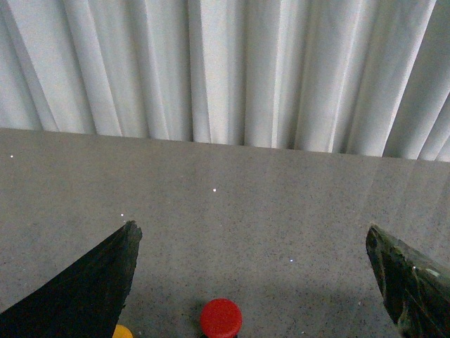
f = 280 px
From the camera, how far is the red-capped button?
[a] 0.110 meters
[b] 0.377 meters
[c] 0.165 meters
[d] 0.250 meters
[d]

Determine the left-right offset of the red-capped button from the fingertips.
left: 0.011 meters

